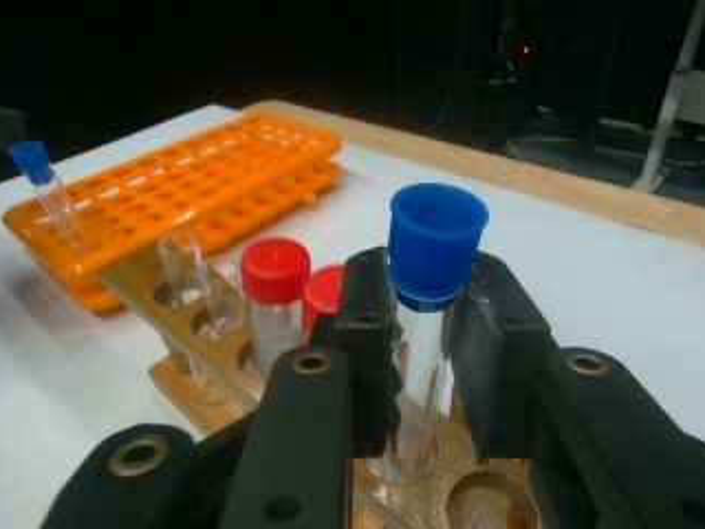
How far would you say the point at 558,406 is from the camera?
0.063 m

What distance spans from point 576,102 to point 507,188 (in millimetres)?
1497

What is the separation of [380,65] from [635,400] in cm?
167.1

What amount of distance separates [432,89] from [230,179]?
4.355 feet

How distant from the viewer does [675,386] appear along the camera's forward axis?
0.244 m

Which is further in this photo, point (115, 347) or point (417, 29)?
point (417, 29)

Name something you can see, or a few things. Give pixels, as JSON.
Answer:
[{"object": "clear blue-capped tube", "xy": [432, 320]}]

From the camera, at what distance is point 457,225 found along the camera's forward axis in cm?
7.1

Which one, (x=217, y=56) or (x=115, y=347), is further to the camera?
(x=217, y=56)

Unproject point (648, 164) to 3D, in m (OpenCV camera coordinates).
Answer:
(0.959, -0.324, 1.497)

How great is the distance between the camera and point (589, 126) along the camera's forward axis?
155.4 centimetres

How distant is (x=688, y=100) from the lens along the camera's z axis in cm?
139.0

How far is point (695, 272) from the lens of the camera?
313 millimetres

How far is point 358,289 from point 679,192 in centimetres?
182.0

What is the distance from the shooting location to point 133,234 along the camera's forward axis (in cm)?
31.9

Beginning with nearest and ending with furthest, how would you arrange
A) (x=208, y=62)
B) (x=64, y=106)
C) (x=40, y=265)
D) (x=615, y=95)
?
(x=40, y=265), (x=64, y=106), (x=208, y=62), (x=615, y=95)

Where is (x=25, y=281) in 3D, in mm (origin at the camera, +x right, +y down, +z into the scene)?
(-247, 12, 371)

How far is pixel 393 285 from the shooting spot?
80mm
